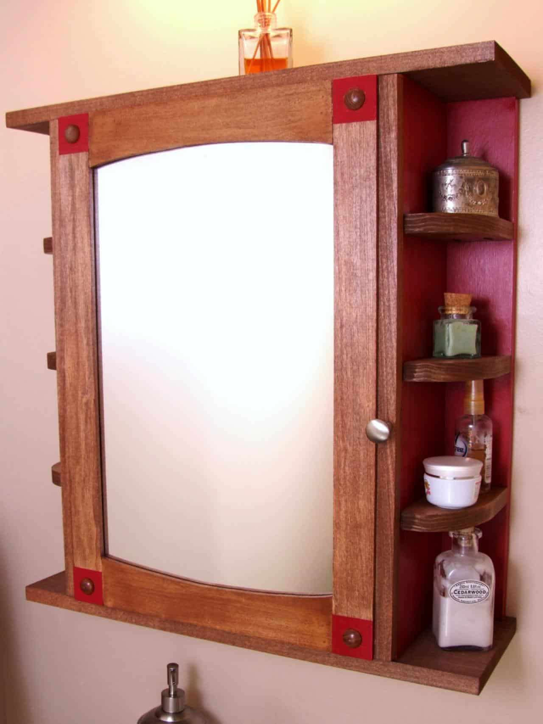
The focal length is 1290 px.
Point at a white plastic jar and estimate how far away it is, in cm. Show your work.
Position in the image: (452, 481)
Edges: (424, 478), (480, 484)
Size in the image = √((480 - 424)² + (484 - 478)²) = 56 px
Real size ≈ 6.2 cm
Distance = focal length × real size / size in the image = 1290 × 6.2 / 56 = 142.8 cm
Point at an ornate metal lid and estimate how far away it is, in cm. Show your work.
Position in the image: (466, 162)
Edges: (438, 166), (496, 169)
Size in the image = √((496 - 438)² + (169 - 166)²) = 58 px
Real size ≈ 6.6 cm
Distance = focal length × real size / size in the image = 1290 × 6.6 / 58 = 146.8 cm
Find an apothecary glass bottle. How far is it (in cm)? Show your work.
Position in the image: (464, 594)
Edges: (464, 529), (464, 649)
Size in the image = 649 - 529 = 120 px
Real size ≈ 13.7 cm
Distance = focal length × real size / size in the image = 1290 × 13.7 / 120 = 147.3 cm
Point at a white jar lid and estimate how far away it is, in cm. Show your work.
Position in the image: (452, 466)
Edges: (422, 463), (481, 468)
Size in the image = √((481 - 422)² + (468 - 463)²) = 59 px
Real size ≈ 6.6 cm
Distance = focal length × real size / size in the image = 1290 × 6.6 / 59 = 144.3 cm
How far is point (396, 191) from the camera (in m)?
1.39
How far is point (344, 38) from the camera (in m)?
1.64
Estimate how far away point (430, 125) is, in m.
1.49
